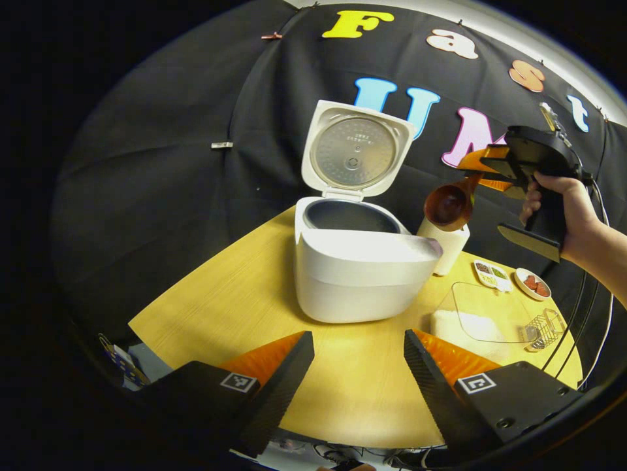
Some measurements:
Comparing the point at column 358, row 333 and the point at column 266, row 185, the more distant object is the point at column 266, row 185.
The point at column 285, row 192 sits 88.2 cm from the camera.
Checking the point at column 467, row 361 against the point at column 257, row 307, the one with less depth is the point at column 467, row 361.
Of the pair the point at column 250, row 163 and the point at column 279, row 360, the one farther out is the point at column 250, row 163.
